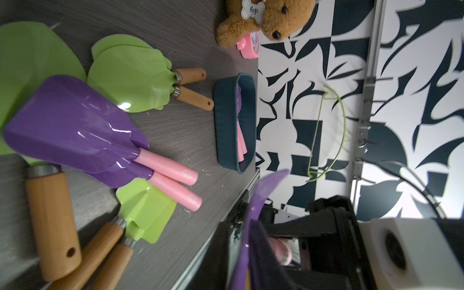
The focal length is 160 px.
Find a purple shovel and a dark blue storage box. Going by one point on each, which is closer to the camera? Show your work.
Purple shovel: pixel (70, 128), depth ≈ 13.3 cm
Dark blue storage box: pixel (226, 85), depth ≈ 36.3 cm
Depths: 13.3 < 36.3
Closer: purple shovel
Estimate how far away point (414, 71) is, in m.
0.583
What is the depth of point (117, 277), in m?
0.180
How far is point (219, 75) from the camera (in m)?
0.406
